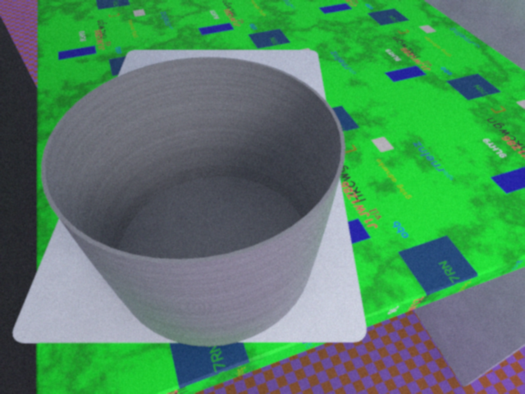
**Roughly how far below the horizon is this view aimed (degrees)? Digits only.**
50

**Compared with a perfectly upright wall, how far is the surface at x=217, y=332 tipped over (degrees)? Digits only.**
4

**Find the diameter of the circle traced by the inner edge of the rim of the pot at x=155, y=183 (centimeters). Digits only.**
19

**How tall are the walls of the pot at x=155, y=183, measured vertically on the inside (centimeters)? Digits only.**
14

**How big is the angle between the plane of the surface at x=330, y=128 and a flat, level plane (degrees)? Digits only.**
89

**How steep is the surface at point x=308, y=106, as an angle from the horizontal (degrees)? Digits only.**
88

